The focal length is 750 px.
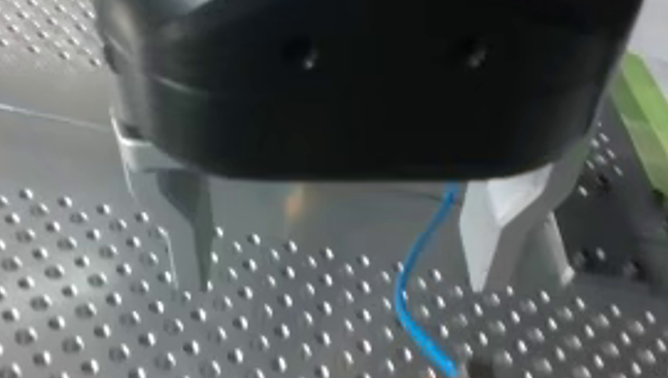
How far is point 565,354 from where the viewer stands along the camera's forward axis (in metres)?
0.382

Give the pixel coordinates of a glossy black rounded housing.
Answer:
[372, 40]

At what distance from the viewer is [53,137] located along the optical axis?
16.65 inches

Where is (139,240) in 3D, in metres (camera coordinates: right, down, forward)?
(-0.098, 0.026, 0.374)

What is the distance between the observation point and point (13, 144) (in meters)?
0.410

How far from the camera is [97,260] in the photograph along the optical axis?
356 mm

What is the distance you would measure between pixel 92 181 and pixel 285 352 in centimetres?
14.7

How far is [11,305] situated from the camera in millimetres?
324

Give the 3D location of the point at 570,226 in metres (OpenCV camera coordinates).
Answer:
(0.142, 0.023, 0.464)

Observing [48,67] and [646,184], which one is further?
[646,184]

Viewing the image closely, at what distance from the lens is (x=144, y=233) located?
37.9 cm

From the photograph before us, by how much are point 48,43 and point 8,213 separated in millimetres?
172

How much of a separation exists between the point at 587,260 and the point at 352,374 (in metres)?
0.170

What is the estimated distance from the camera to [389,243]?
0.419 metres

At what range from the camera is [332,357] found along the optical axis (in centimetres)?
34.4

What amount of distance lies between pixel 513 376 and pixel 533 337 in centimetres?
3.5

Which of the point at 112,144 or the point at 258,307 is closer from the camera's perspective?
the point at 258,307

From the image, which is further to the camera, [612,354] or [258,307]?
[612,354]
